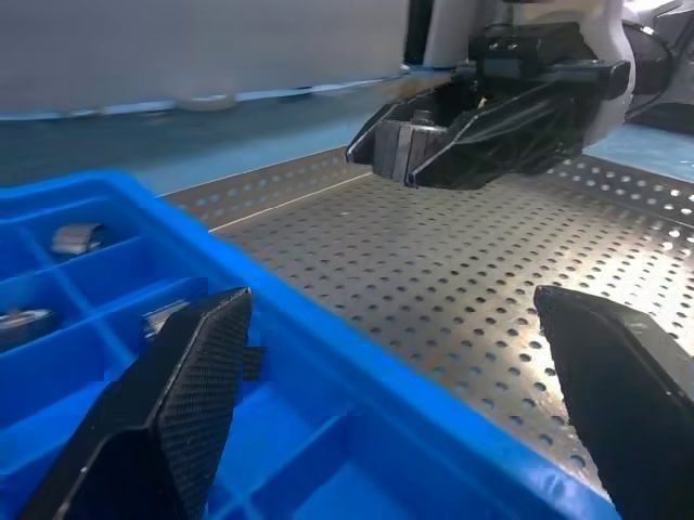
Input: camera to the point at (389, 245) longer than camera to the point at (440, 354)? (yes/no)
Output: yes
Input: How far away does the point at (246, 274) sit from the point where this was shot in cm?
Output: About 19.4 centimetres from the camera.
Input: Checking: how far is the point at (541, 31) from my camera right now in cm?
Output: 17.3 centimetres, roughly.
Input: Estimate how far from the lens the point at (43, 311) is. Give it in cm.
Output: I'd say 20.7 centimetres.
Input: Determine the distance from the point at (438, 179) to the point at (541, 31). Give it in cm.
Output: About 8.3 centimetres, straight-line.
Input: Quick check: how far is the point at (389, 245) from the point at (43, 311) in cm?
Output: Best guess: 23.1 centimetres.
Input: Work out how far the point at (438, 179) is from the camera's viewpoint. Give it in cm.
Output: Looks like 15.5 centimetres.
